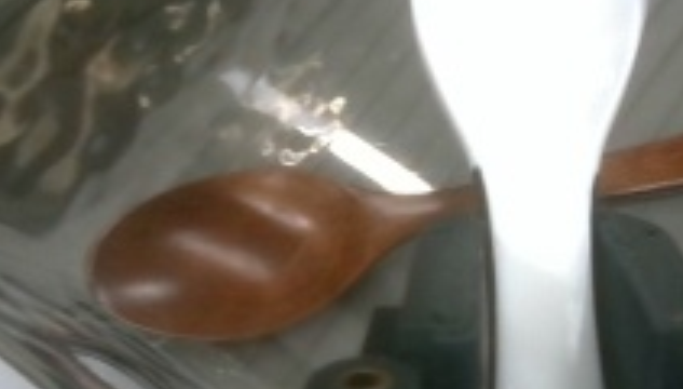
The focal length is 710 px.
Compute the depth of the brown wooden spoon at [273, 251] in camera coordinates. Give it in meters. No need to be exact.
~0.17 m
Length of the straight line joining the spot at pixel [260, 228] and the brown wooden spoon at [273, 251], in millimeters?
~6 mm
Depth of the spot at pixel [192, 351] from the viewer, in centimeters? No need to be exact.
~18 cm
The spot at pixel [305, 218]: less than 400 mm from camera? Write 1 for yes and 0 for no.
1
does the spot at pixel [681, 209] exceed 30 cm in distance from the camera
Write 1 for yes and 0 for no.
0
